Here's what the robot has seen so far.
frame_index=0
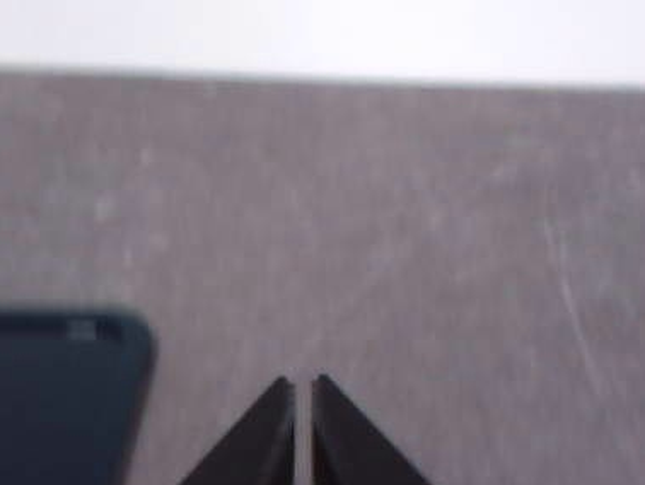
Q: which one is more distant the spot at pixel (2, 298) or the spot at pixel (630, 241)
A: The spot at pixel (630, 241) is farther.
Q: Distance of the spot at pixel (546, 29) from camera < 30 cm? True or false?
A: false
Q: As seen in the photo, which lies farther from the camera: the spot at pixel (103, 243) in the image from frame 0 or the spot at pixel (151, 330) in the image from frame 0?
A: The spot at pixel (103, 243) in the image from frame 0, by depth.
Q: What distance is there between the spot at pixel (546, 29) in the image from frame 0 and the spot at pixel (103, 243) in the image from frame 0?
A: Close to 47.4 cm.
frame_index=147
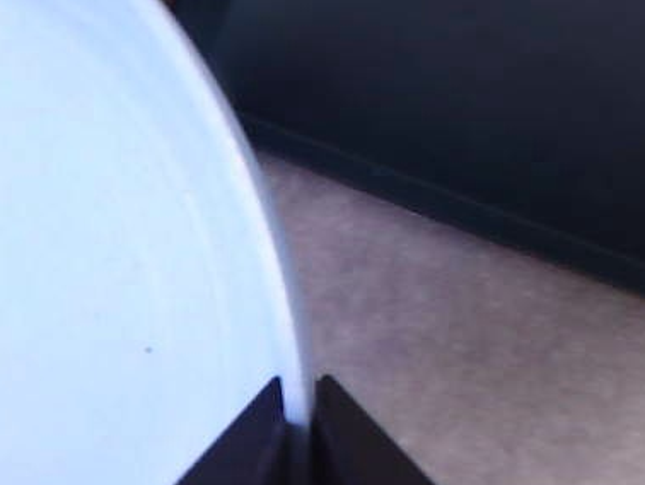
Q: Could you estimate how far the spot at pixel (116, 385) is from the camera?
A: Estimated at 15.2 cm.
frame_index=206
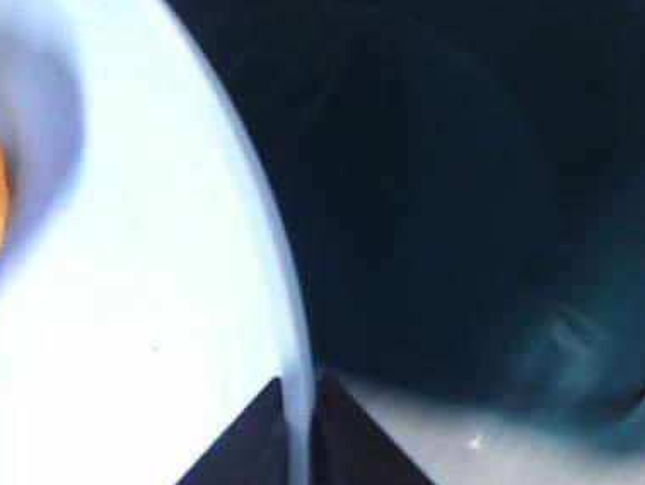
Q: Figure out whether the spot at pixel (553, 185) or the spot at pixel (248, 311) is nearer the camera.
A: the spot at pixel (248, 311)
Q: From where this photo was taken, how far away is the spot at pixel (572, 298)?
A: Estimated at 18.5 cm.
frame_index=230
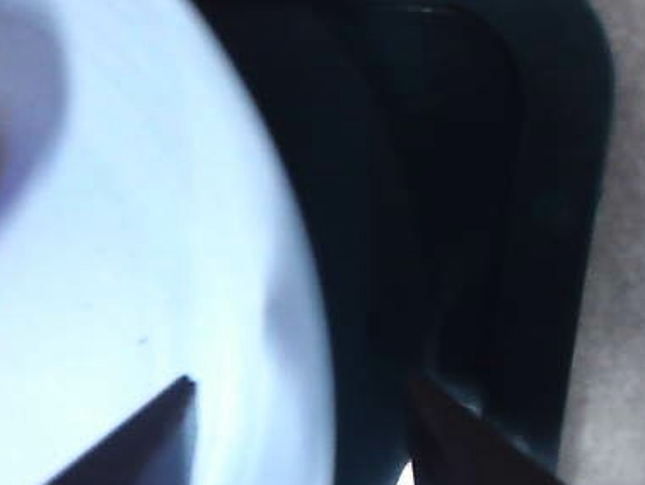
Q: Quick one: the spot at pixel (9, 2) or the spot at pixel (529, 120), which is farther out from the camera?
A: The more distant is the spot at pixel (9, 2).
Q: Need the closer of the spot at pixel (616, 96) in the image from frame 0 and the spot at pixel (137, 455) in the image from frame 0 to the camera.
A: That's the spot at pixel (137, 455) in the image from frame 0.
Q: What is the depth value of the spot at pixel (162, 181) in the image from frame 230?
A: 14.4 cm or so.
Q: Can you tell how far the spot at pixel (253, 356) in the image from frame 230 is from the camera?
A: The depth is 14.0 cm.
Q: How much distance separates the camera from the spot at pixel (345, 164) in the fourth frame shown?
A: Around 13.6 cm.
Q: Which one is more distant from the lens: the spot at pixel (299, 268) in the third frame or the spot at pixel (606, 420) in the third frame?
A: The spot at pixel (299, 268) in the third frame sits farther back.
